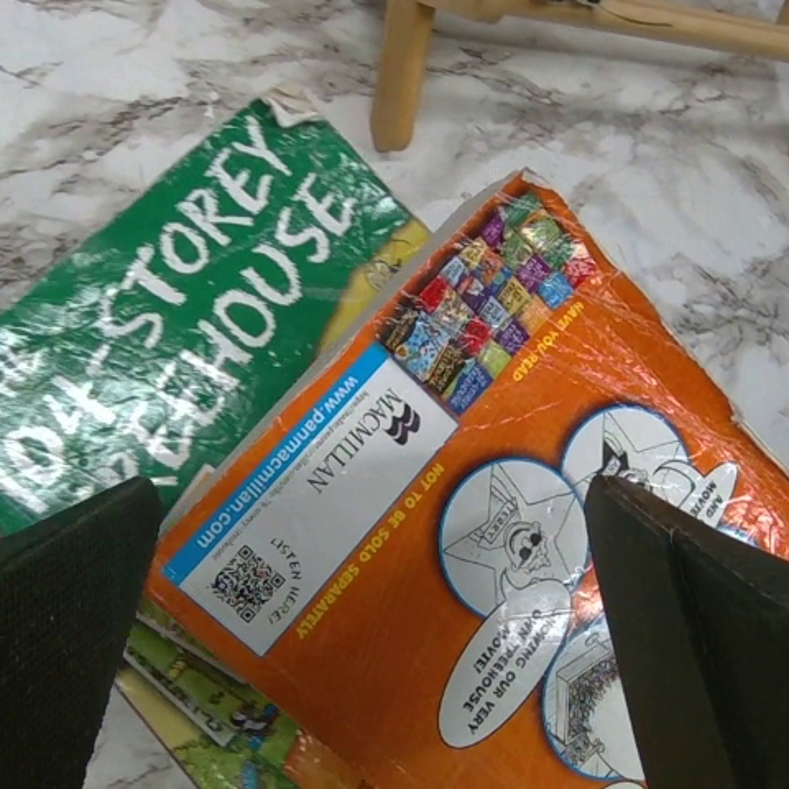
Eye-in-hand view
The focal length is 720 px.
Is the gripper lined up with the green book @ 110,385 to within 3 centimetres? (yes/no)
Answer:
no
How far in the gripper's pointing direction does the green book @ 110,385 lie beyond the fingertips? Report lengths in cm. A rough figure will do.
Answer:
3 centimetres
